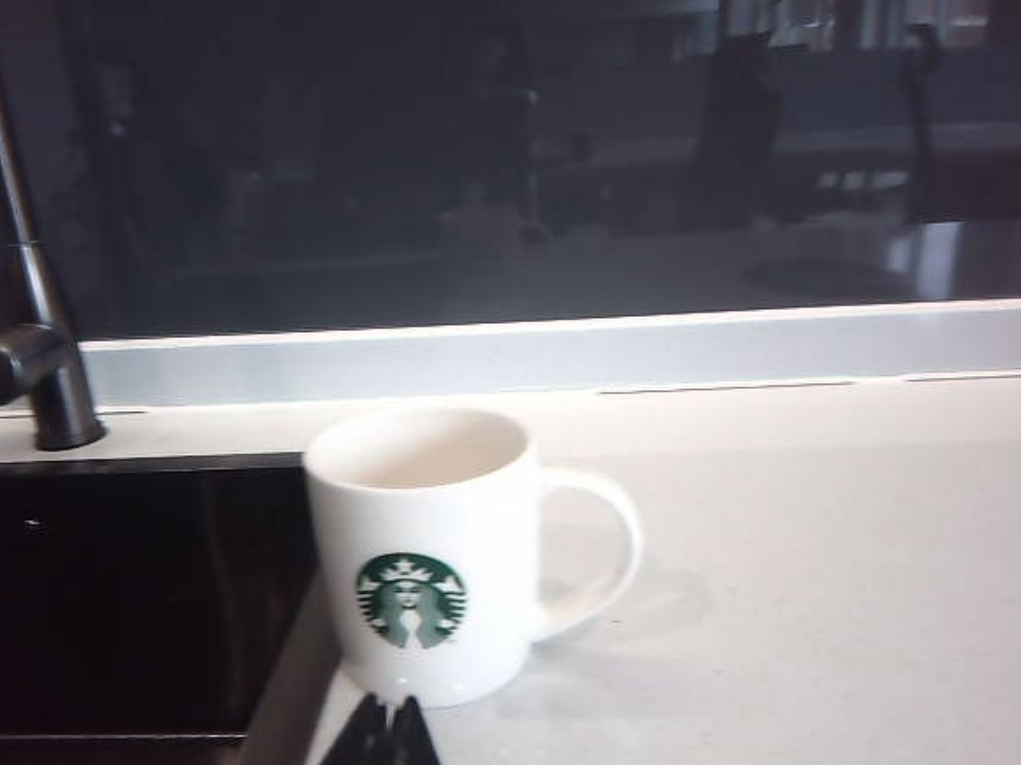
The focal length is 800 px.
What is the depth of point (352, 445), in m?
0.315
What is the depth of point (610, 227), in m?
0.605
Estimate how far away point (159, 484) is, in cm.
49.7
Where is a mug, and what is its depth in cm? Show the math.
Location: (422, 549)
Edges: (326, 580), (635, 508)
Size in pixels = sqrt((635 - 326)^2 + (580 - 508)^2) = 317 px
Physical size: about 11.6 cm
Depth = focal length * physical size / size in pixels = 800 * 11.6 / 317 = 29.3 cm
